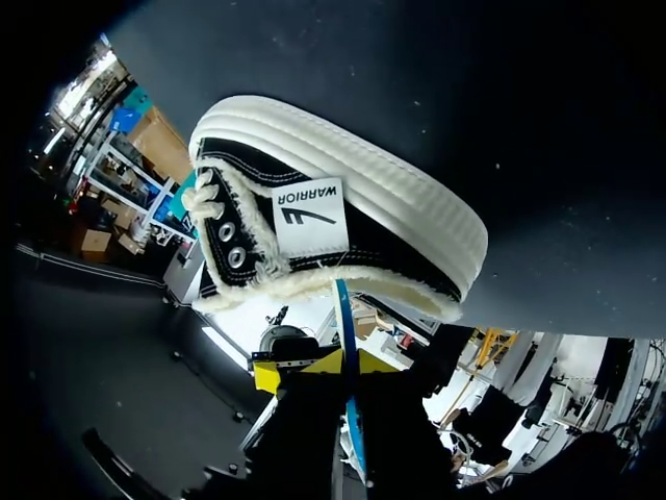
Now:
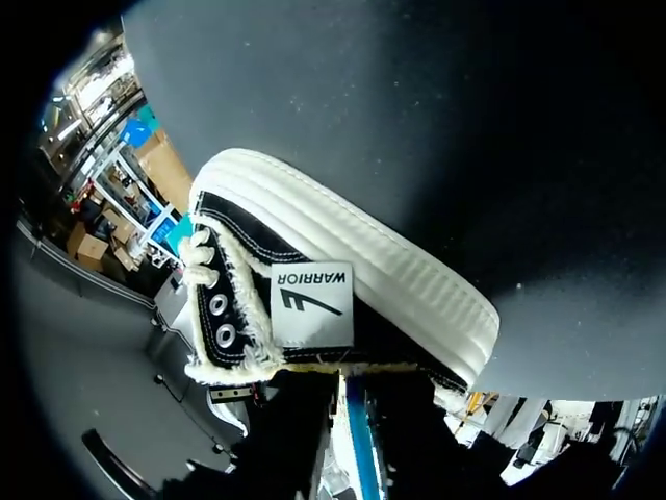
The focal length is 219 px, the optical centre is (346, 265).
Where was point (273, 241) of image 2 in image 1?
[273, 165]
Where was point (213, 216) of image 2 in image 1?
[215, 156]
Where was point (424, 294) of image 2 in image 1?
[411, 200]
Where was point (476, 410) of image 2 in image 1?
[485, 364]
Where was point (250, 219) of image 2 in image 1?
[250, 151]
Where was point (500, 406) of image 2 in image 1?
[509, 359]
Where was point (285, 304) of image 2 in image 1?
[287, 221]
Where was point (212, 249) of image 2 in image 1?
[216, 186]
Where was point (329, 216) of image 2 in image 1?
[321, 139]
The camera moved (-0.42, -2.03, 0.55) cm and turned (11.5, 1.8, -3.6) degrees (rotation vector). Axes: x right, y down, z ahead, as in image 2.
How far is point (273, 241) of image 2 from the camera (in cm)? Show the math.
Match in image 1: (273, 165)
Lens distortion: too large to triangulate
Depth ≈ 10.5 cm
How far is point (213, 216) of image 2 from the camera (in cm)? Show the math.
Match in image 1: (215, 156)
Lens distortion: too large to triangulate
Depth ≈ 11.8 cm
